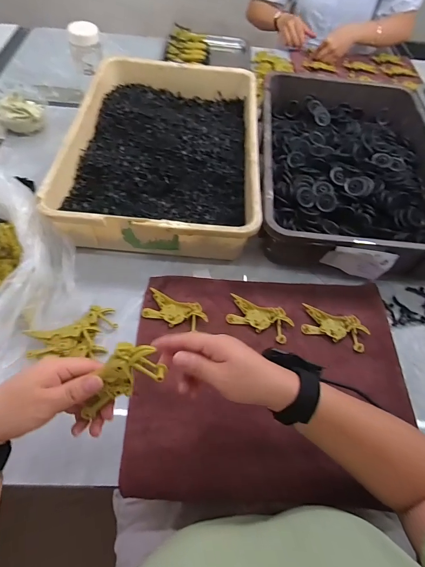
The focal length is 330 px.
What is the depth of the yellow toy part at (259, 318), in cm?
53.7
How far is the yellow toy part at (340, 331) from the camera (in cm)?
53.6
